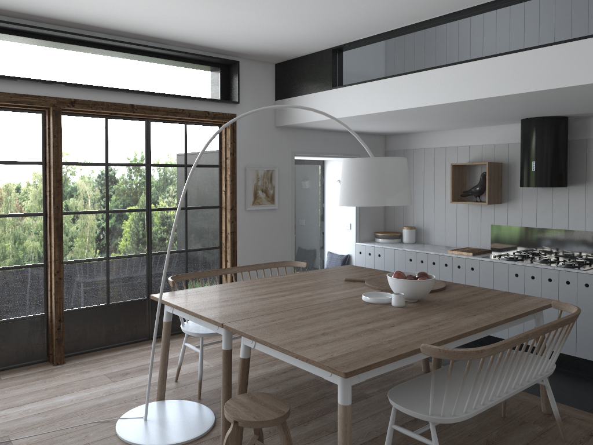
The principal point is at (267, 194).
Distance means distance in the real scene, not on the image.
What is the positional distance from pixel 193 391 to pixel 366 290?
147 centimetres

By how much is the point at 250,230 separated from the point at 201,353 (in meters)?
2.03

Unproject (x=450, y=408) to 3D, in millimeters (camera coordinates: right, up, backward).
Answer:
(881, -1019, -2442)

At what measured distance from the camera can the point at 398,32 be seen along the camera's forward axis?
443 centimetres

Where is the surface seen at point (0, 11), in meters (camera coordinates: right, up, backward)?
(-2.04, 1.40, -3.91)

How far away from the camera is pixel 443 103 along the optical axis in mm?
4039

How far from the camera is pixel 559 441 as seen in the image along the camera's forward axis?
9.92ft

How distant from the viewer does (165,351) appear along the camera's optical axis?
141 inches

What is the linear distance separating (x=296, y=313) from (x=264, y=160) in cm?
278

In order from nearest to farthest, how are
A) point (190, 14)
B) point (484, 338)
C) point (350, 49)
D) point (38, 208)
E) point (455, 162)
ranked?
point (190, 14) → point (38, 208) → point (350, 49) → point (484, 338) → point (455, 162)

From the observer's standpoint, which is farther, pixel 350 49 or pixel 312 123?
pixel 312 123

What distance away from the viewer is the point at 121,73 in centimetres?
474

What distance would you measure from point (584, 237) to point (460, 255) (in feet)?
3.78

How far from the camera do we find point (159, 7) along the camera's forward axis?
150 inches

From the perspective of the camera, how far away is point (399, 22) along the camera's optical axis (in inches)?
166

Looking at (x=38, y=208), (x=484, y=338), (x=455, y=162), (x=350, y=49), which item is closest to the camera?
(x=38, y=208)

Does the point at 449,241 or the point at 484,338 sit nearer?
the point at 484,338

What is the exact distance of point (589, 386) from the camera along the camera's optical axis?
4.18 meters

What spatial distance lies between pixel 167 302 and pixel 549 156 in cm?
381

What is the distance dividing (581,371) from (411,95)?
9.39 feet

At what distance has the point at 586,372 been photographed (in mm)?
4476

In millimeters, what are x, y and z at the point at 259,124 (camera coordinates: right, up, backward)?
(-88, 764, -5572)

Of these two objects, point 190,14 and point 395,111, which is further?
point 395,111
